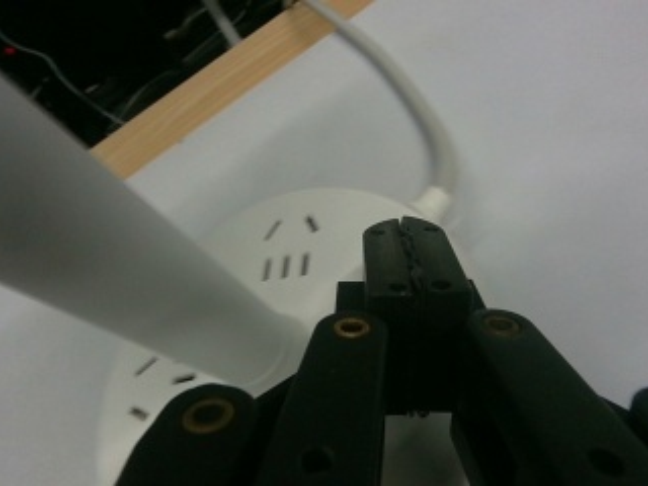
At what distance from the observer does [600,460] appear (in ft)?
0.153

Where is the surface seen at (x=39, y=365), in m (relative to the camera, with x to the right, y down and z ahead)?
(-0.126, 0.054, 0.204)

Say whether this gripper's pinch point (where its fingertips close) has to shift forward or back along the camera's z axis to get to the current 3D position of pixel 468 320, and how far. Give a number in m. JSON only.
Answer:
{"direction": "back", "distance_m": 0.037}

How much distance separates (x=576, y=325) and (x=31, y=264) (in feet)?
0.419

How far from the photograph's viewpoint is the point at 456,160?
0.551ft

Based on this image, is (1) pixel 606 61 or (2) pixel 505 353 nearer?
(2) pixel 505 353

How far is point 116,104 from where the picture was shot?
64.28 inches

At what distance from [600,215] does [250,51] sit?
0.256 metres

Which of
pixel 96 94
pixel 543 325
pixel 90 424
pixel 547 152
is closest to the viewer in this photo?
pixel 543 325

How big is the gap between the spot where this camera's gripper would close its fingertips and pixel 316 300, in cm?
2.1

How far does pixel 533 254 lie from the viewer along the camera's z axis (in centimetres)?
13.6

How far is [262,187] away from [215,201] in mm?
25

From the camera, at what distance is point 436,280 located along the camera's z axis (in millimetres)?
80

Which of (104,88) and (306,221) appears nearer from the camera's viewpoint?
(306,221)

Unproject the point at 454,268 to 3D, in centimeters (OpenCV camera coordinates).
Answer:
(2.6, 0.5, 8.4)

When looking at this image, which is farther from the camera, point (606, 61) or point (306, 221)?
point (606, 61)

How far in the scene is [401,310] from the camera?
0.256 ft

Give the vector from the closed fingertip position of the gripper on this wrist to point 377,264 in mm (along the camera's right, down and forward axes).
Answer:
(-8, -3, -25)

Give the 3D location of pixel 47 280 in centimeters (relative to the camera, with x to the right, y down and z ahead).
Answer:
(-4.0, 0.5, 6.7)

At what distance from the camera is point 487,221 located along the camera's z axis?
149mm

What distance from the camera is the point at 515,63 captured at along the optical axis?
0.594ft

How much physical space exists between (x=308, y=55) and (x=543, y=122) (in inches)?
5.50

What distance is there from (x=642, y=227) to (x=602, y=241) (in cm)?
1.2

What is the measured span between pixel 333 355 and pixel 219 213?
0.154 m

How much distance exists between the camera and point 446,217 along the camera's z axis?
15.7 centimetres

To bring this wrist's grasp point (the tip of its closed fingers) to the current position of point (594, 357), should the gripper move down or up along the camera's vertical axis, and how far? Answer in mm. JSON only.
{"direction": "down", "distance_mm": 24}

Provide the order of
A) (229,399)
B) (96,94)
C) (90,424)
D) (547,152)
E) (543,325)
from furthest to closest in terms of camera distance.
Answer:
(96,94) → (90,424) → (547,152) → (543,325) → (229,399)
